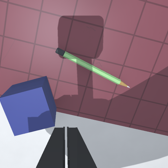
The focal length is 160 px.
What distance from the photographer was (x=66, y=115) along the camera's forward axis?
24.4 centimetres

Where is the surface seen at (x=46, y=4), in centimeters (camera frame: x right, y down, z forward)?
(-4.6, -9.8, 19.7)

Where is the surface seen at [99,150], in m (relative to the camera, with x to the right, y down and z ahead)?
(0.024, 0.106, 0.268)

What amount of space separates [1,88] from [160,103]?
230 mm

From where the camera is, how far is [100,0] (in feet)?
0.67

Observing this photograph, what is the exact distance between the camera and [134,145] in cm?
27.3

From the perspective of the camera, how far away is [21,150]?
253 mm

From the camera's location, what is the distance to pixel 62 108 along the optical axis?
240 mm

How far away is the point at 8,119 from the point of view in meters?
0.18

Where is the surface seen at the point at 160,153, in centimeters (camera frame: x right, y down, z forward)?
(12.1, 11.3, 28.3)

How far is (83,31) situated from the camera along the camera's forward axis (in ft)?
0.70

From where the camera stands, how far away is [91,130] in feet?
0.84

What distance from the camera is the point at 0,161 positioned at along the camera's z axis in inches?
10.02
